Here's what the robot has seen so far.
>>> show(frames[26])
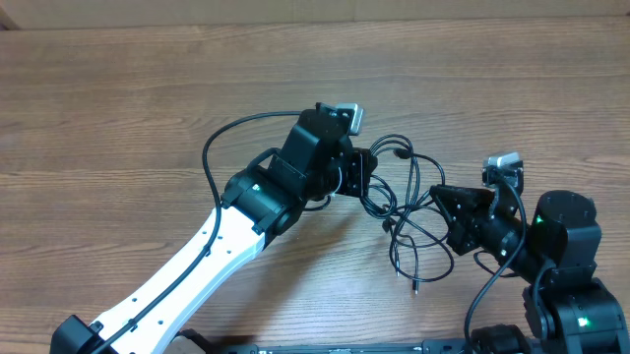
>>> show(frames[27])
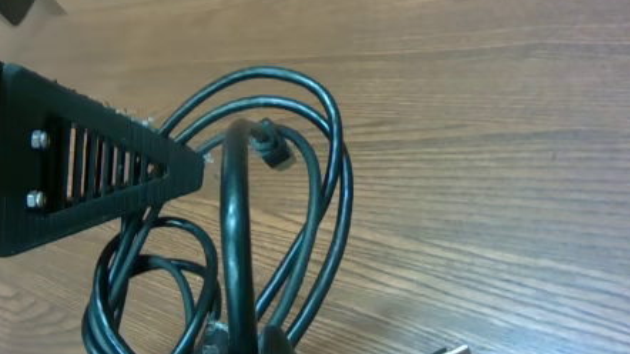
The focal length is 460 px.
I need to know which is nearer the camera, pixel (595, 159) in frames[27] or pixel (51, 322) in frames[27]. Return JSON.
{"result": "pixel (595, 159) in frames[27]"}
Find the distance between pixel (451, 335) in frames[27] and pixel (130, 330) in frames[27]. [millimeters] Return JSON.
{"result_mm": 292}
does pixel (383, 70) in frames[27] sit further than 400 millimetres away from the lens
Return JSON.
{"result": true}
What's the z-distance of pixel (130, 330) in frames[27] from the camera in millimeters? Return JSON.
{"result_mm": 432}
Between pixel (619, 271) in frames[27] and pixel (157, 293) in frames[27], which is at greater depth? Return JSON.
{"result": "pixel (157, 293) in frames[27]"}
